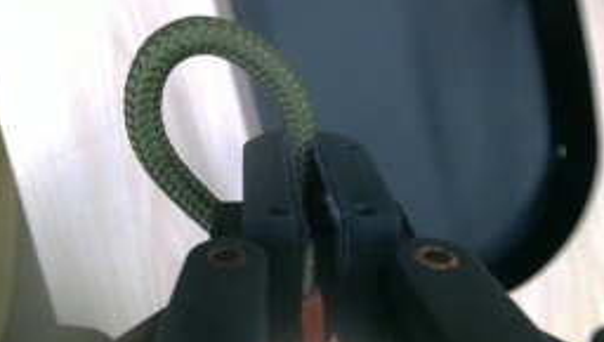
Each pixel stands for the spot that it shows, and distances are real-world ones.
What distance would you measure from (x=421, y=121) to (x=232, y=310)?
227 millimetres

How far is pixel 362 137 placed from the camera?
27.2 cm

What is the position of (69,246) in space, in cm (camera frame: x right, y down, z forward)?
(-12.5, 4.1, 26.8)

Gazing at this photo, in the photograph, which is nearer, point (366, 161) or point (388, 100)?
point (366, 161)

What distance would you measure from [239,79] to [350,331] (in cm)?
19.6

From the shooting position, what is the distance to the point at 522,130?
0.279 m

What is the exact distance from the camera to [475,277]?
7.0 centimetres

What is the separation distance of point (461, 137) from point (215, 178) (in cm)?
13.0

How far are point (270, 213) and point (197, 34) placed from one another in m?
0.035

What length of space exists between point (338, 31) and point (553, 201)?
0.468 feet

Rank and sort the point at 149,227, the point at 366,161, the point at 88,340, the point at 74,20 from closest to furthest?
the point at 88,340
the point at 366,161
the point at 74,20
the point at 149,227

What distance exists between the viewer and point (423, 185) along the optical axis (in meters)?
0.279

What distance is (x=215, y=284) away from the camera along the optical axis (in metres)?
0.065

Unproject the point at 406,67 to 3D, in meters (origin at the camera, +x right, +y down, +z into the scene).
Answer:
(0.053, -0.054, 0.267)

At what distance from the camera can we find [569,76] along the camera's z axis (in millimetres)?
258

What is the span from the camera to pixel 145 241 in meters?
0.272

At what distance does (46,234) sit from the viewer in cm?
26.6

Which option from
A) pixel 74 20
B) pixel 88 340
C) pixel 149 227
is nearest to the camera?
pixel 88 340

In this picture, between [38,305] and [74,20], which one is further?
[38,305]

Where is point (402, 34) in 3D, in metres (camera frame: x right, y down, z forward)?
(0.051, -0.070, 0.264)

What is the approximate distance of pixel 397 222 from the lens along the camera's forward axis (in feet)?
0.259

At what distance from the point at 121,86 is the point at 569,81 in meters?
0.223

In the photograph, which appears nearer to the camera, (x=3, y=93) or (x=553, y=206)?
(x=3, y=93)
